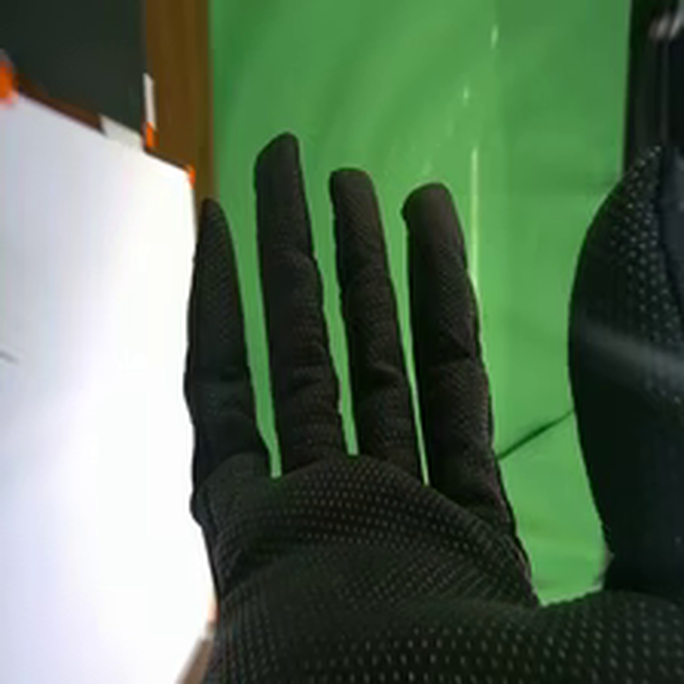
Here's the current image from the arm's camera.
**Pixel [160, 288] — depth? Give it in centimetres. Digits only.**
33.4

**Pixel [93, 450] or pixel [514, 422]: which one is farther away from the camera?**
pixel [514, 422]

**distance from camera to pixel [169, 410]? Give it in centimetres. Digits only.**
34.4

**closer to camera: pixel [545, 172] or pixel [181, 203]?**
pixel [181, 203]

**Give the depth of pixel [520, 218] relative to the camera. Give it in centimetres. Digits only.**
117.9

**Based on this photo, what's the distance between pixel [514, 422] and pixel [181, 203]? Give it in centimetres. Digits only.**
121.0

